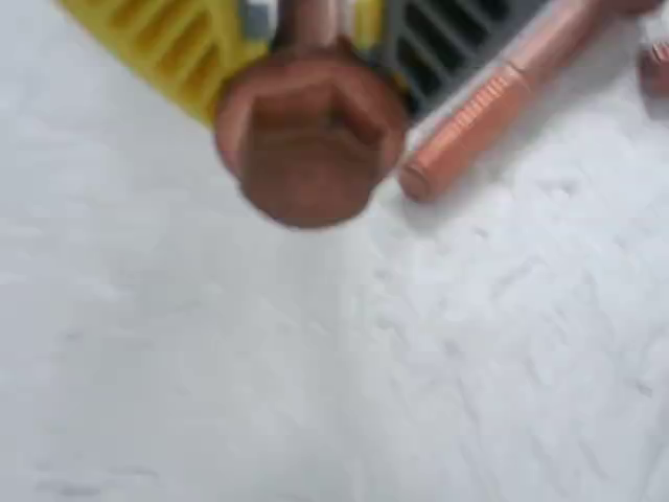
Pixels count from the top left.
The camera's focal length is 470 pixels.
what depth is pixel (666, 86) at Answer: Roughly 15.6 centimeters
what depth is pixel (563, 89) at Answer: Roughly 16.2 centimeters
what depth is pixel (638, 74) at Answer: Roughly 15.8 centimeters
